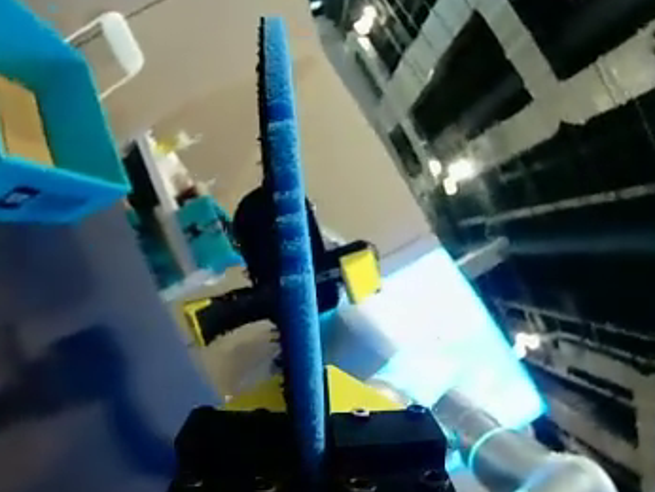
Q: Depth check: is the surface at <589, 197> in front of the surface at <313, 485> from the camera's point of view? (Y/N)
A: N
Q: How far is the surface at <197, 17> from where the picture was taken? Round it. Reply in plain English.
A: Close to 2.1 m.
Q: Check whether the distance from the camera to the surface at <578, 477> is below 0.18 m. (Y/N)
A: N
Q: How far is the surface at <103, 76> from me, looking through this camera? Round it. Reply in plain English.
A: Estimated at 2.0 m.
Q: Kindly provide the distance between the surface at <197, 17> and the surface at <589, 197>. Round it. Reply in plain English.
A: Just about 4.5 m.
